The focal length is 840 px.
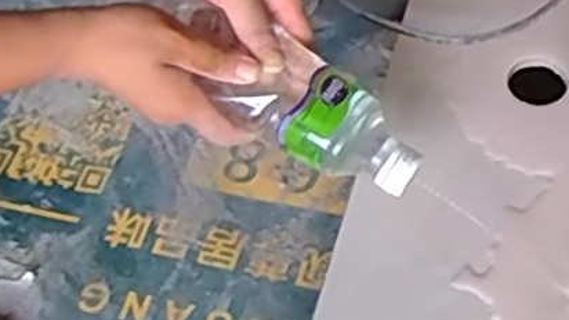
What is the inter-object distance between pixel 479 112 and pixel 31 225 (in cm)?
35.4

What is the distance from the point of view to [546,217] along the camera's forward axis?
0.57 metres

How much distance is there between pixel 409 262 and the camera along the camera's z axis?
558 millimetres

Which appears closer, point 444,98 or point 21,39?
point 21,39

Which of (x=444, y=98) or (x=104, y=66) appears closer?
(x=104, y=66)

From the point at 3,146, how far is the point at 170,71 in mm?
258

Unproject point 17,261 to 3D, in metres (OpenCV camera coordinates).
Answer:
(-0.201, 0.077, 0.656)

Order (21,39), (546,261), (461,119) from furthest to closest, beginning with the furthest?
(461,119)
(546,261)
(21,39)

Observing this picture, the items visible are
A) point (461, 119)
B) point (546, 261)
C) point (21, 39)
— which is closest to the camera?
point (21, 39)

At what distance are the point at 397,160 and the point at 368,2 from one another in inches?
11.24

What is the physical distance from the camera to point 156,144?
2.294 ft

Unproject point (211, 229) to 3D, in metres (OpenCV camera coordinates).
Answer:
(-0.055, 0.054, 0.652)

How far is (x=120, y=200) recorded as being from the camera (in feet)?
2.21

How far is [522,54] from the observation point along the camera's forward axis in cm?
64.1

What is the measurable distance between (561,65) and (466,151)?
0.355 ft

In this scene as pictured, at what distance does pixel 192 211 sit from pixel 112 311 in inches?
3.78

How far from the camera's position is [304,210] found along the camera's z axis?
2.152ft

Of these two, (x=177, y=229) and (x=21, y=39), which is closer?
(x=21, y=39)

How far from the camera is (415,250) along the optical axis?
1.848 ft

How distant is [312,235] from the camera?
2.114ft

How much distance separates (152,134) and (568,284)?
351mm

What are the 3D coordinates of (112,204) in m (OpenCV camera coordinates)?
(-0.134, 0.035, 0.674)

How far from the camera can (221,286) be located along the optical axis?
62.6 cm
